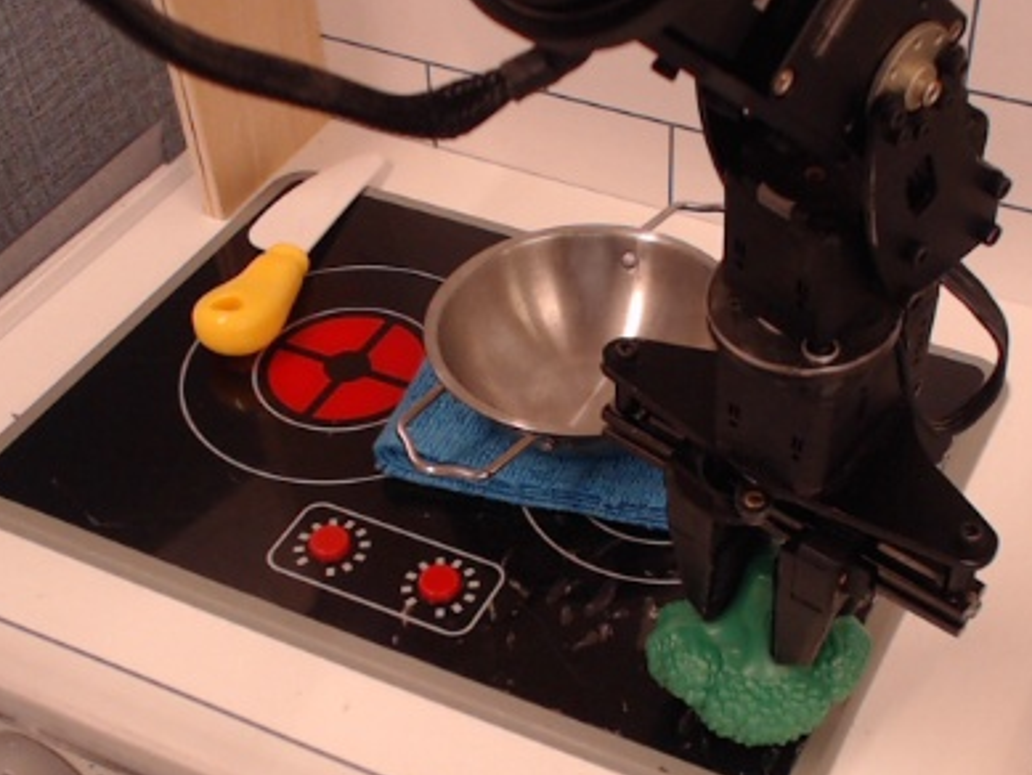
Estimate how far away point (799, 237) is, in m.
0.30
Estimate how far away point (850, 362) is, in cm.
31.8
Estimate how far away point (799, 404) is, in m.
0.33
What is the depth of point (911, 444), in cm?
36.3
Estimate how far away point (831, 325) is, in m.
0.31
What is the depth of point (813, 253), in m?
0.30
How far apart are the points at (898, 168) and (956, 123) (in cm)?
1.6
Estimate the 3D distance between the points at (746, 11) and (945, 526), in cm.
14.5
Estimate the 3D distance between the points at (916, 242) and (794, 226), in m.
0.02
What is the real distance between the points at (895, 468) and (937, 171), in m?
0.09
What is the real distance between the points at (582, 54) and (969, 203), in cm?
11.6
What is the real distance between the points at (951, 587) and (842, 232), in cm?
9.9
